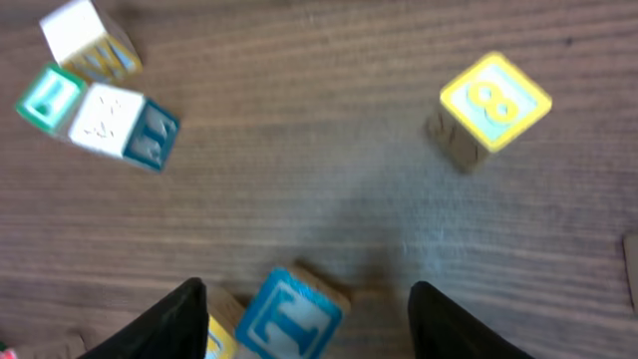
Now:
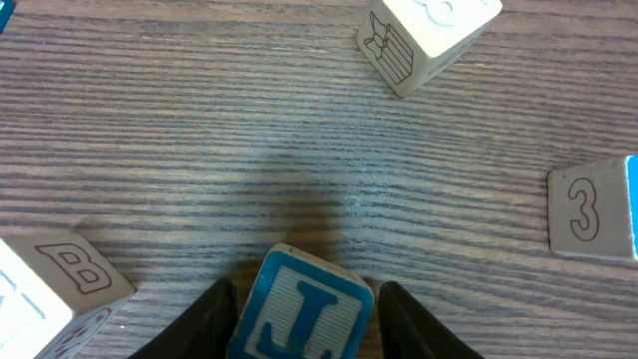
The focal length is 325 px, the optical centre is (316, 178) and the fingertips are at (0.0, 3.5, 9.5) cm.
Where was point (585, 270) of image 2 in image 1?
out of view
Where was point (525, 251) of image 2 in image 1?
[606, 313]
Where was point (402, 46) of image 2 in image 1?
[466, 141]
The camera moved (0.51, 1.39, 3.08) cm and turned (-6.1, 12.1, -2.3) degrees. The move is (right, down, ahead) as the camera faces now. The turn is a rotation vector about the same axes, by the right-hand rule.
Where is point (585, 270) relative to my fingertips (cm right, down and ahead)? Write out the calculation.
Match in image 1: out of view, so can't triangulate
Depth by eye ≈ 10.8 cm
Right of the camera ≈ 9.1 cm
Down from the camera ≈ 3.1 cm
Offset = (right, down, depth) - fingertips = (9.1, 3.1, 10.8) - (0.0, 3.5, 9.5) = (9.1, -0.4, 1.3) cm
If I closed now, would that point be between the fingertips? no
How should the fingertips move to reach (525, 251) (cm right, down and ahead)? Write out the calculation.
Match in image 1: (606, 313)
Lens distortion: small
Corrected for the turn = (606, 313) rotated by (6.1, -12.1, 2.3) degrees = (490, 267)
Shift in x = 490 - 525 = -35 px
Pixels from centre = 490 - 316 = 174 px
Depth = (focal length * move right - pixels from centre * move ahead) / shift = (325 * 0.51 - 174 * 3.08) / (-35) = (165.75 - 535.92) / (-35) = -370.17 / (-35) = 10.6 cm
Right of the camera = (x - centre x) * depth / focal length = (525 - 316) * 10.6 / 325 = 6.8 cm
Down from the camera = (y - centre y) * depth / focal length = (251 - 178) * 10.6 / 325 = 2.4 cm
Offset = (right, down, depth) - fingertips = (6.8, 2.4, 10.6) - (0.0, 3.5, 9.5) = (6.8, -1.1, 1.1) cm
If I closed now, would that point be between the fingertips? no
